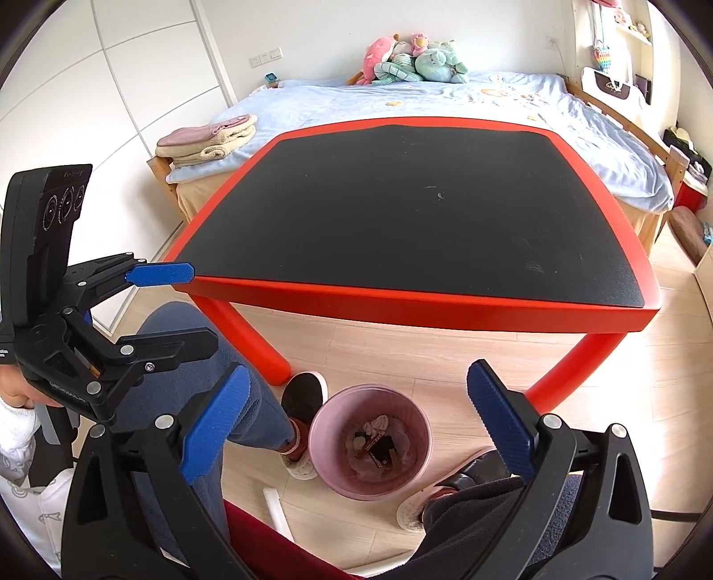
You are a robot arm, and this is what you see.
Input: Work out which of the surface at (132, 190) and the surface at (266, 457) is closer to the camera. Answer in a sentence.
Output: The surface at (266, 457) sits closer.
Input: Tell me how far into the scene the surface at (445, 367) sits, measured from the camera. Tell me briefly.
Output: 65.8 cm.
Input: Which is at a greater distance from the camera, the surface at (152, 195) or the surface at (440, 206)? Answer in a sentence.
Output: The surface at (152, 195) is more distant.
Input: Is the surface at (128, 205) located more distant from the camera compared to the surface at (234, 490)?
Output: yes
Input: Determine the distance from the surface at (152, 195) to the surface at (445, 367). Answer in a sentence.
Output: They're about 166.8 cm apart.
